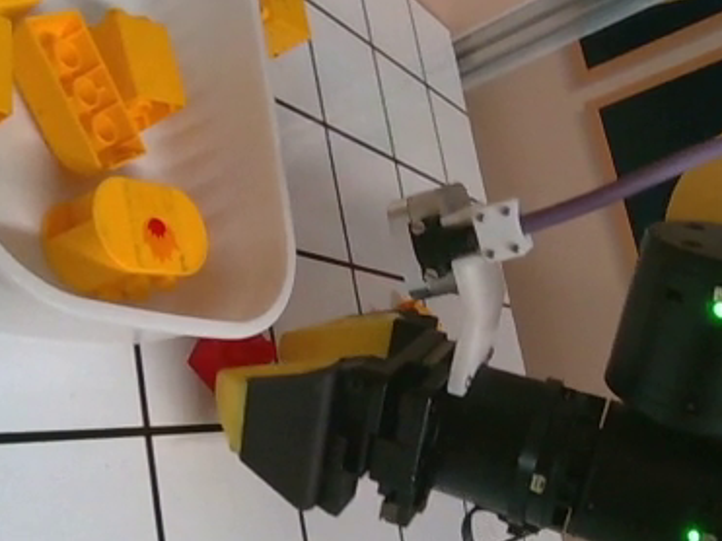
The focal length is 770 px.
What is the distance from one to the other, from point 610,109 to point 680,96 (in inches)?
2.42

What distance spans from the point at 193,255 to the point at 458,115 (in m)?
0.52

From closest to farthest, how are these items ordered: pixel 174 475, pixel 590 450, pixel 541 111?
pixel 590 450 < pixel 174 475 < pixel 541 111

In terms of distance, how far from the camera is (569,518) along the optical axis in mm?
295

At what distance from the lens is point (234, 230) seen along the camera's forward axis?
33.2 centimetres

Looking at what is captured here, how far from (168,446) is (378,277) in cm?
24.7

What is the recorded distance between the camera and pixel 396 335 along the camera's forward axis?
360 mm

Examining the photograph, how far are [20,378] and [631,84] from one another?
0.69 meters

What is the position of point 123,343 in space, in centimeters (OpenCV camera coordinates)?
(-9.9, 3.0, 31.2)

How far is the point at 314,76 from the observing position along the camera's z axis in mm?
537

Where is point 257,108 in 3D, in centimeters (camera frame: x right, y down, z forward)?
(-4.5, -7.0, 33.9)

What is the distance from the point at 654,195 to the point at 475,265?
1.749 ft

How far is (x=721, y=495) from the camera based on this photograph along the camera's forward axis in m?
0.28

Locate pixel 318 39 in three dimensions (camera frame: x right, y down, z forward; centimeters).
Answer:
(-3.2, -16.2, 56.0)

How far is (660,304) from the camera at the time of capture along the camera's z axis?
0.872 feet

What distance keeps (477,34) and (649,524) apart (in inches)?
25.95

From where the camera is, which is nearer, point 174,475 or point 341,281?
point 174,475

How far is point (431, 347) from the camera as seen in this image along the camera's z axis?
32.0 cm

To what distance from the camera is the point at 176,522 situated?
1.011 ft

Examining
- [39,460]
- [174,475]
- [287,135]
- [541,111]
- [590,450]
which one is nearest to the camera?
[39,460]

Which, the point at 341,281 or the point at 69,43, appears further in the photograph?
the point at 341,281

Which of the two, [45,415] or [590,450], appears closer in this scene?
[45,415]

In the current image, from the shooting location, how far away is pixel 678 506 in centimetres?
27.9
